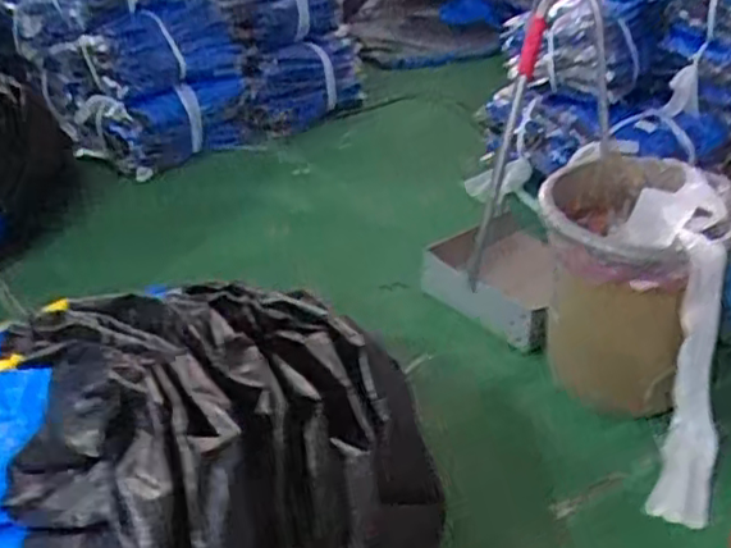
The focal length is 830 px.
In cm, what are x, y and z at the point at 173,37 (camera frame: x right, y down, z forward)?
(-41.1, -50.6, 179.3)

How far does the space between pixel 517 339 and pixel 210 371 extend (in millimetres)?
653

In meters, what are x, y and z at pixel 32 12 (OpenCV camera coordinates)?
(-0.724, -0.569, 1.829)

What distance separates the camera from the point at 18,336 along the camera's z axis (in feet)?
3.468

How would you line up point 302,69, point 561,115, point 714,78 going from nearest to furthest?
point 714,78 → point 561,115 → point 302,69

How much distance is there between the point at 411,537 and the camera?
2.629 feet

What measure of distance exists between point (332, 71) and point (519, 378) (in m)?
1.303

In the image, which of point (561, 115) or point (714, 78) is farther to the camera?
point (561, 115)

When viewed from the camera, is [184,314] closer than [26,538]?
No

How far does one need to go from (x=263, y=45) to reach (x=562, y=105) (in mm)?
773

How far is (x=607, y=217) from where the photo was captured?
4.110 ft

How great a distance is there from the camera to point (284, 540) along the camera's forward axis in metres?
0.715

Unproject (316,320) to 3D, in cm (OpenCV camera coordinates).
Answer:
(-5.8, 5.6, 99.5)

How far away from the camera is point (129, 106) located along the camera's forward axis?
181.2cm

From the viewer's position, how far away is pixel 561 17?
1.723 meters

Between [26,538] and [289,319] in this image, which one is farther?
[289,319]

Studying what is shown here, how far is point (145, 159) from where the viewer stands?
1.920 metres

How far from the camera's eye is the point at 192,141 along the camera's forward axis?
199.0 cm

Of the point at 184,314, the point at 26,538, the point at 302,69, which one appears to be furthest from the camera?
the point at 302,69

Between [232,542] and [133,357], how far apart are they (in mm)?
293

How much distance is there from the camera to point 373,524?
2.570 ft

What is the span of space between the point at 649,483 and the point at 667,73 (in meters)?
1.053

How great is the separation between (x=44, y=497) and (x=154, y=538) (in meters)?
0.221
